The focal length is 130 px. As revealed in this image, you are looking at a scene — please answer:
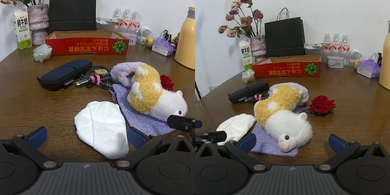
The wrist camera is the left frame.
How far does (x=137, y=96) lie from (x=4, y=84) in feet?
1.102

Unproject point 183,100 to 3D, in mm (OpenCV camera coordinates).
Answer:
(161, 6, 193)

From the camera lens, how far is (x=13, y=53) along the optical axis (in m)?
0.503

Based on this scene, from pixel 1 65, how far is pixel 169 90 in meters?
0.583

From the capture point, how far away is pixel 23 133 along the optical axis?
0.171 meters

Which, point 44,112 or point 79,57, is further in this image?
point 79,57

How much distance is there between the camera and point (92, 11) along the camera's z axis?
54.7 centimetres

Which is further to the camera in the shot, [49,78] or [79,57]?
[79,57]

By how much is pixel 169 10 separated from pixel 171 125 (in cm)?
96.5

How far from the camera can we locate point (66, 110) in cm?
22.1

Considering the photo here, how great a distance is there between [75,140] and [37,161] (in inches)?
4.67

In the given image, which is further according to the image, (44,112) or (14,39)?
(14,39)

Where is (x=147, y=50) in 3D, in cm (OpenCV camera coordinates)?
(27.8, -25.6, 61.6)

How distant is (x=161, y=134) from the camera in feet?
0.601

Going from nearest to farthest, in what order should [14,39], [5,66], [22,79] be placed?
[22,79] < [5,66] < [14,39]

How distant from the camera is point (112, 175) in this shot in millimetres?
52

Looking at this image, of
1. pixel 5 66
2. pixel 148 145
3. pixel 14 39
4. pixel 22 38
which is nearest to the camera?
pixel 148 145

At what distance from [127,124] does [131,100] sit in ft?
0.136

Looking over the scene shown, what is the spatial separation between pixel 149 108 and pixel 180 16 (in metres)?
1.021

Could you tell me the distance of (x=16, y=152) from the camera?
0.251 feet

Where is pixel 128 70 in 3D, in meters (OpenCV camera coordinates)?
(0.067, -0.058, 0.264)

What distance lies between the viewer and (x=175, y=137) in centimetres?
18.2

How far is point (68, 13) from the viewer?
0.540m
